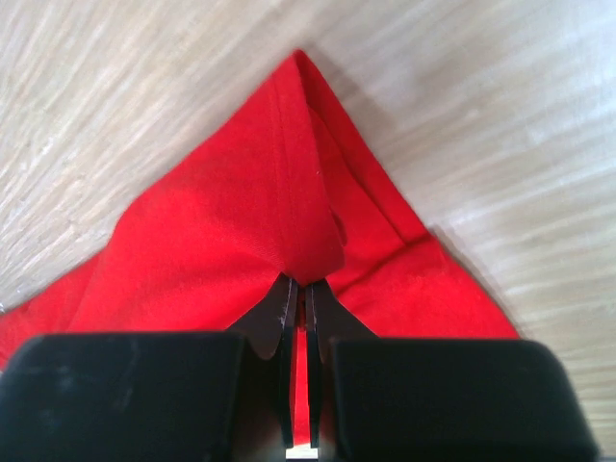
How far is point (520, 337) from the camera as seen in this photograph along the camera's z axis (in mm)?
195

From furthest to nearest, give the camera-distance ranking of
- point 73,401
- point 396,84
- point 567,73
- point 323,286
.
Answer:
point 396,84
point 567,73
point 323,286
point 73,401

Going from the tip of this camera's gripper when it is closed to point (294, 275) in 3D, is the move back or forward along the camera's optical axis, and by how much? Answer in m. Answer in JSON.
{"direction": "back", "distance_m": 0.019}

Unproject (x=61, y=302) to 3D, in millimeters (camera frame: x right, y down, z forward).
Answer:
(-239, 69, 359)

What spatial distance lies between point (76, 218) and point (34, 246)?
0.290 feet

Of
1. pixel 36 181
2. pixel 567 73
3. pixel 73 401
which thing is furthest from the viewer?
pixel 36 181

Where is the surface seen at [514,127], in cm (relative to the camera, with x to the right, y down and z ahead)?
(8.5, -4.3, 15.4)

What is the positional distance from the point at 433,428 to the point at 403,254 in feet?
0.56

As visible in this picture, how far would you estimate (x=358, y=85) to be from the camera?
17.1 centimetres

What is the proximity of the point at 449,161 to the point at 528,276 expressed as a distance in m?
0.07

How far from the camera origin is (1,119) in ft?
0.93

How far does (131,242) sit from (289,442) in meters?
0.23

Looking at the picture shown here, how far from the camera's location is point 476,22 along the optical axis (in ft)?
0.47

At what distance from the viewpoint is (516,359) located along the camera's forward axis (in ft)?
0.11

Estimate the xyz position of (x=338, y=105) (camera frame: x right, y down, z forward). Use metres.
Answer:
(0.014, -0.059, 0.177)

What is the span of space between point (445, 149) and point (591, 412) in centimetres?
16.6

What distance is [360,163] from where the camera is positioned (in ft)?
0.61

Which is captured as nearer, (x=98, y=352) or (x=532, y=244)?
(x=98, y=352)

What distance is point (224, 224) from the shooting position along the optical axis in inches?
8.71

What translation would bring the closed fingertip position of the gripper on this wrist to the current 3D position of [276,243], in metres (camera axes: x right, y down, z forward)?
(-0.015, -0.011, 0.059)

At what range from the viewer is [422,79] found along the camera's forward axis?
0.524ft

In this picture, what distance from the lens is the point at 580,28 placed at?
132mm

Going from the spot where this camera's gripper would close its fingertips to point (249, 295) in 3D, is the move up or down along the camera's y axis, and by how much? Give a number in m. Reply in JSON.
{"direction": "down", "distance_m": 0.023}

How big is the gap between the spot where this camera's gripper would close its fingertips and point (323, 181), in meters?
0.05

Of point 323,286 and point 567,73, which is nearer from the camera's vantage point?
point 323,286
